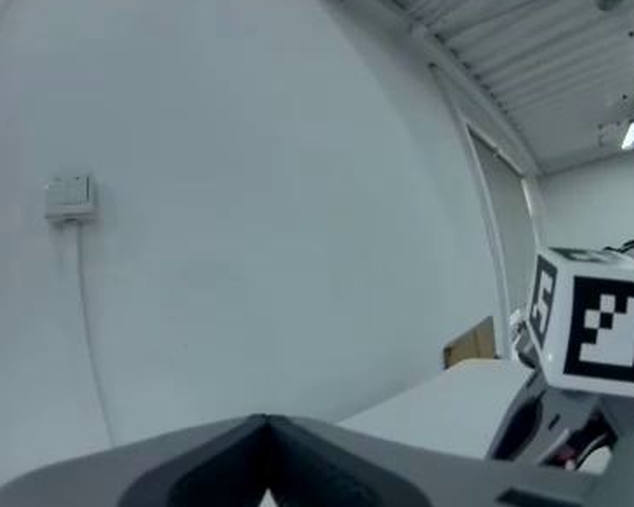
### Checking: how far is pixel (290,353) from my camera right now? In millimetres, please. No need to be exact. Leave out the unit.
549

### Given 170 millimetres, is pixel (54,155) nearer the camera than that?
Nope.

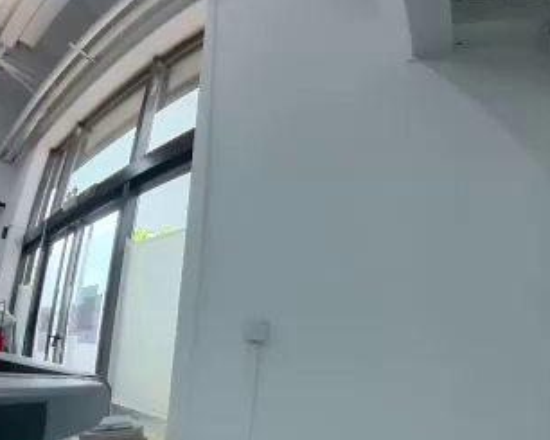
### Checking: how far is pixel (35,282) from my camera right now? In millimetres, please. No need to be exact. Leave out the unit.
2271

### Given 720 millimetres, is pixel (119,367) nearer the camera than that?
Nope.

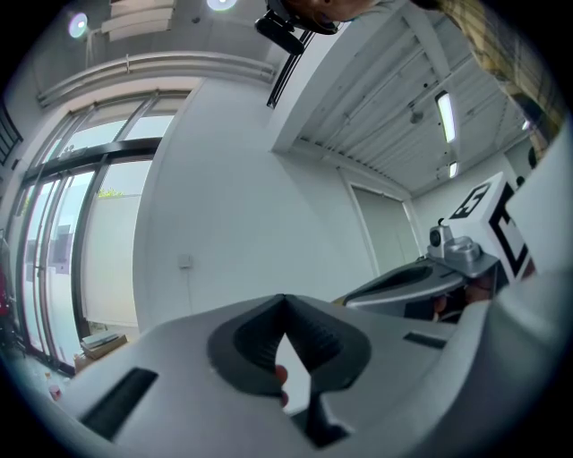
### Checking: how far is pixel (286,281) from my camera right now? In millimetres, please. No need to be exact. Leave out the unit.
1032

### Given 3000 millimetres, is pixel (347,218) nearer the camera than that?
Yep.

